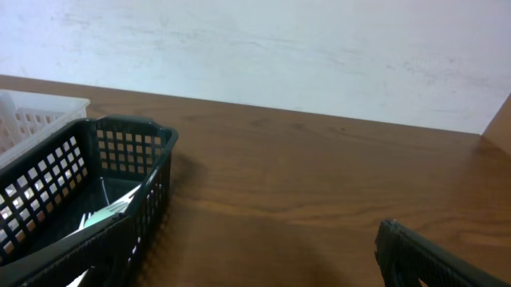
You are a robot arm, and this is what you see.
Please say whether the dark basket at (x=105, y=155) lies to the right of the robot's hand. no
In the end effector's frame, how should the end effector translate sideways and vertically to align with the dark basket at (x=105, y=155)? left 191 mm, down 81 mm
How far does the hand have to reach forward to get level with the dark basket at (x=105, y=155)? 222 mm
